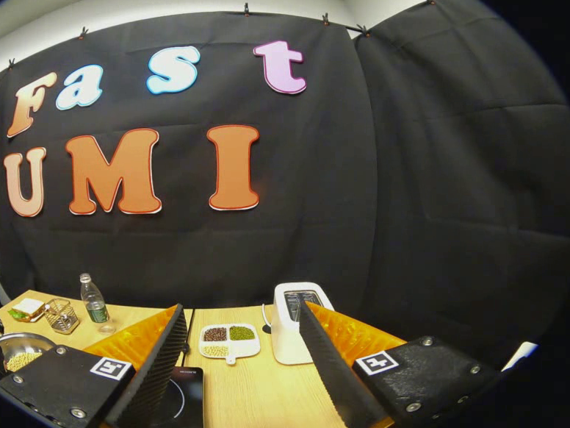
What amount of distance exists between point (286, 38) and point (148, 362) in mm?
1033

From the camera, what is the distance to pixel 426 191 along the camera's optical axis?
2.318 feet

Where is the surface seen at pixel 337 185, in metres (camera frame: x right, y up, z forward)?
(0.182, 0.106, 0.779)

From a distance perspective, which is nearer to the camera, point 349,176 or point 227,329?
point 227,329

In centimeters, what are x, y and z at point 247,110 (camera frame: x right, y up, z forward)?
(-10.6, 36.7, 65.9)

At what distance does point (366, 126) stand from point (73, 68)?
3.850 ft

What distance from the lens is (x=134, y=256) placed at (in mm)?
613

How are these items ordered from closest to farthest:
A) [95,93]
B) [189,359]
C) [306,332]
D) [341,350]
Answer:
1. [341,350]
2. [306,332]
3. [189,359]
4. [95,93]

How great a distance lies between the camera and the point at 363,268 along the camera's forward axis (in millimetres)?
862

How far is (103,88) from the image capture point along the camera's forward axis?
19.38 inches

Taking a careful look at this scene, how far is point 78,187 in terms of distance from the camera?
0.521 m

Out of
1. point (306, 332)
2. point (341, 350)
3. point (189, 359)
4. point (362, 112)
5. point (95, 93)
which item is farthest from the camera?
point (362, 112)

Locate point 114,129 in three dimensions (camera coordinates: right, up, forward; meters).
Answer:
(-0.520, 0.301, 0.537)

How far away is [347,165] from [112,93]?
0.858 m

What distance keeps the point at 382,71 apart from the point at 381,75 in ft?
0.074

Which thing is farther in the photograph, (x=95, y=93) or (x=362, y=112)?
(x=362, y=112)

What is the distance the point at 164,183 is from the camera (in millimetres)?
615

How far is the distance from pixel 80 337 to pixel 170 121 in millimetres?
792

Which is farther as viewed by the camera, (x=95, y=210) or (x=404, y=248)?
(x=404, y=248)

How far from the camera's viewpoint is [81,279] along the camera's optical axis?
0.388m

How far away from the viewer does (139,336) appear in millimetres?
89

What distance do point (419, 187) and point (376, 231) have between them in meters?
0.252

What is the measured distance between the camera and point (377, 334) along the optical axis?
0.101 m
